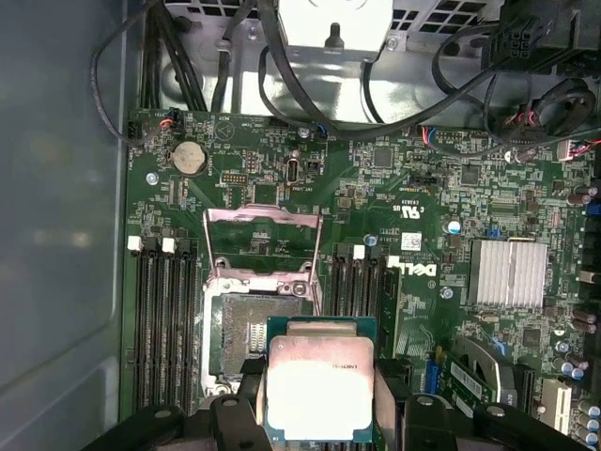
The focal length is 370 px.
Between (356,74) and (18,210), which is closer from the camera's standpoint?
(18,210)

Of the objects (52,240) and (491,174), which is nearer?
(52,240)

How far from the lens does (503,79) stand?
0.25 meters

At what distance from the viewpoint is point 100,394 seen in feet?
0.75

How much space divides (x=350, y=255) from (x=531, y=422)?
14.5cm

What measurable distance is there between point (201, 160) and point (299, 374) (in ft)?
0.48

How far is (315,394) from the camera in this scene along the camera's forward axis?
0.471 ft

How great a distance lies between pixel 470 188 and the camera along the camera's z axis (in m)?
0.24

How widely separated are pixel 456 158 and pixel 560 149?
69 mm

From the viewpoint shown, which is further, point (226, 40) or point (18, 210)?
point (226, 40)

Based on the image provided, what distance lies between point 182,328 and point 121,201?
9.0 cm

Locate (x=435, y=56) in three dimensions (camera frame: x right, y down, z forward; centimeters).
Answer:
(8.4, -10.8, 23.0)

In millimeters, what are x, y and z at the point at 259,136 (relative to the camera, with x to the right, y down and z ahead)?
(-26, -60, 239)

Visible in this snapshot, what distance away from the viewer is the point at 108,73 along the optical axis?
0.687ft

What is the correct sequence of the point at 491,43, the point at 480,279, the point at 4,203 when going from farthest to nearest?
the point at 480,279 → the point at 491,43 → the point at 4,203

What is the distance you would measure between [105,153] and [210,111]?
2.84 inches

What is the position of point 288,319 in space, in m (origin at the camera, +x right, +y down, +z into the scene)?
(-0.005, 0.036, 0.151)

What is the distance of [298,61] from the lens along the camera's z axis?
9.81 inches

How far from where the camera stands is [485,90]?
24.1cm

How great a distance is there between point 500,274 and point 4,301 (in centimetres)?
26.2

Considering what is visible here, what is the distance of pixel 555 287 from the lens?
0.817 feet

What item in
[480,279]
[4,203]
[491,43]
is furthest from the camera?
[480,279]

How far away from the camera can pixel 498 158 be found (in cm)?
24.4
